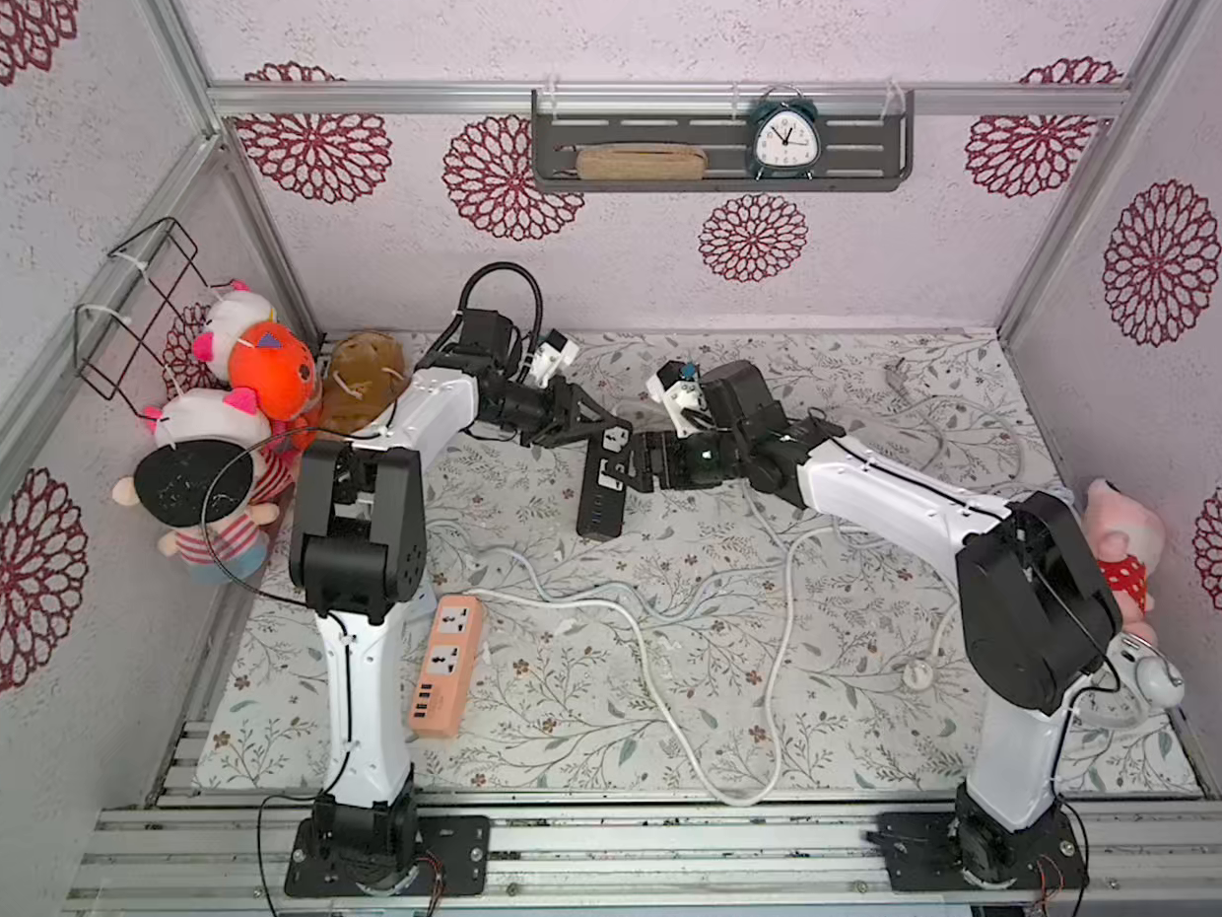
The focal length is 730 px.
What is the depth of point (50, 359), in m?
0.700
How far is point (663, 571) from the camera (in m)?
0.967
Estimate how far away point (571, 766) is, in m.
0.813
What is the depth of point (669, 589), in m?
0.946
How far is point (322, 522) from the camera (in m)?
0.584
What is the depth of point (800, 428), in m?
0.703
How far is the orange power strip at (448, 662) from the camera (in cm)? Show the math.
Real size ≈ 15.8 cm
Opposite edges: (432, 732), (463, 593)
Size in pixels = sqrt((463 - 432)^2 + (732 - 593)^2) = 142 px
Distance from the camera = focal length * real size / size in pixels = 730 * 15.8 / 142 = 81.2 cm
